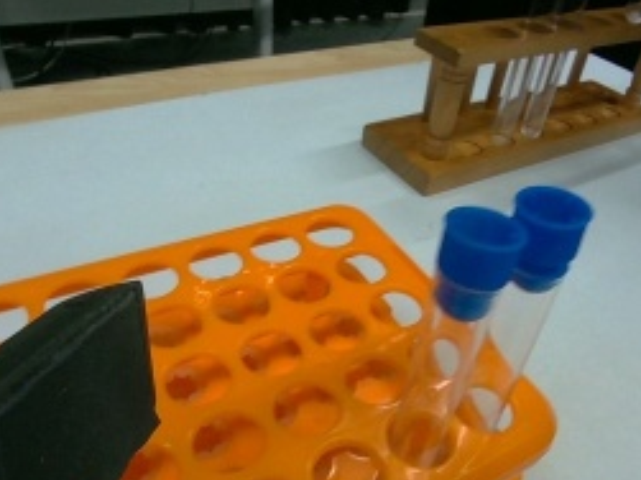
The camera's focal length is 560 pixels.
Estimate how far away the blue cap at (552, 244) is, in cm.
12.1
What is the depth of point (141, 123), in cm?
35.4
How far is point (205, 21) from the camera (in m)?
2.114
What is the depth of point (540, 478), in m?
0.199
